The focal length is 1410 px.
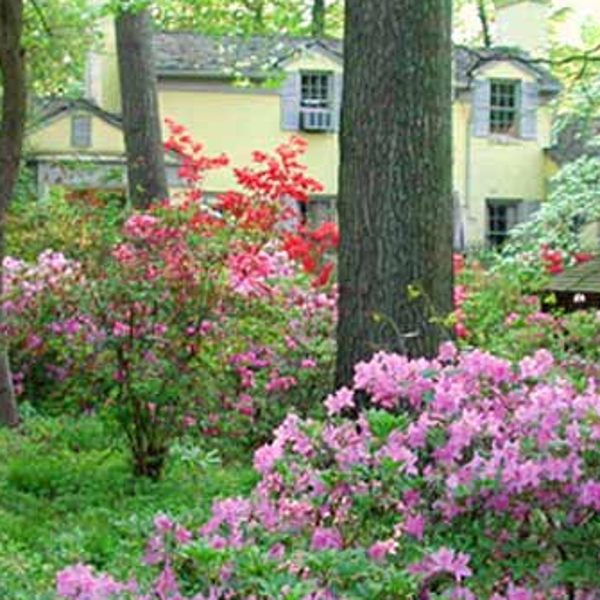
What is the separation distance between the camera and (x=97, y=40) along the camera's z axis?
1032 inches

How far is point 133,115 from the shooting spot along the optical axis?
1490 cm

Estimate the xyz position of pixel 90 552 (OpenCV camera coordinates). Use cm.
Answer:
(-90, 109, 602)

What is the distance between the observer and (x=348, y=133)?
22.4 feet

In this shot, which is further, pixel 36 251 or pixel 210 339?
pixel 36 251

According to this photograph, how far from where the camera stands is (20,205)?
12.1m

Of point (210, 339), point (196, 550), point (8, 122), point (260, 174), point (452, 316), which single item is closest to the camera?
point (196, 550)

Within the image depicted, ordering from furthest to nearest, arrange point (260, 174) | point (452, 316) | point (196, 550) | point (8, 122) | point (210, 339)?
point (260, 174)
point (8, 122)
point (210, 339)
point (452, 316)
point (196, 550)

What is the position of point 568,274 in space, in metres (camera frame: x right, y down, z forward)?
(2.75, -0.25, 14.63)

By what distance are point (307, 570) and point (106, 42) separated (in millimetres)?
29120

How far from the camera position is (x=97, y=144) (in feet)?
94.7

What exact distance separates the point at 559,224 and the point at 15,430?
11836 mm

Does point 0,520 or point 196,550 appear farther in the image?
point 0,520

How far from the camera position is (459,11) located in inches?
1415

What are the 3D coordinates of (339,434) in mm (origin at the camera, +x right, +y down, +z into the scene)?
(88, 301, 3166)

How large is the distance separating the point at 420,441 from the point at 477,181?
2711 cm

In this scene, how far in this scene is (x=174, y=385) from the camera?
780 cm

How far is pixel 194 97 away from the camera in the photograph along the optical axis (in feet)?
94.4

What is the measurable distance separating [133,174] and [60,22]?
3751 millimetres

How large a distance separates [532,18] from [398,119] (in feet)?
85.6

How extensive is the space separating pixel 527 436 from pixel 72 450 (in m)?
6.33

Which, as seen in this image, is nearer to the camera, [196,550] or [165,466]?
[196,550]

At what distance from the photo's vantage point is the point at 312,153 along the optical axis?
29.3 meters
